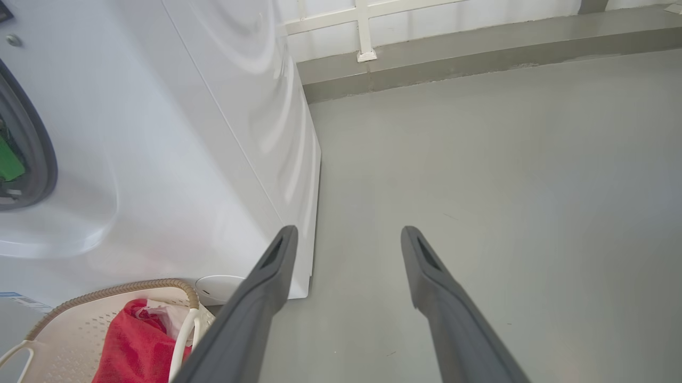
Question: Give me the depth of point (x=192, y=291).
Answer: 34.5cm

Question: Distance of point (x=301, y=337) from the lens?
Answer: 39.8cm

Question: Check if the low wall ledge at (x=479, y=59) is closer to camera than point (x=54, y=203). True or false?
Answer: False

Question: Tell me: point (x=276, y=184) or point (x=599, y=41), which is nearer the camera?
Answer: Point (x=276, y=184)

